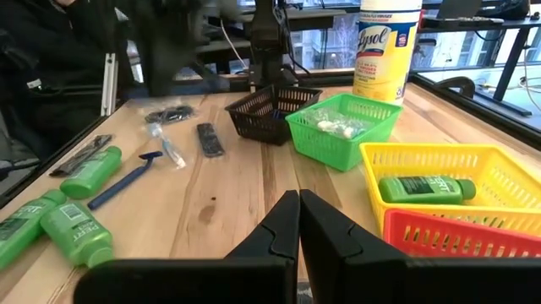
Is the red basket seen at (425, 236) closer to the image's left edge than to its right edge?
No.

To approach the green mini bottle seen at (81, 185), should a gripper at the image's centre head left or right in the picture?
Left.

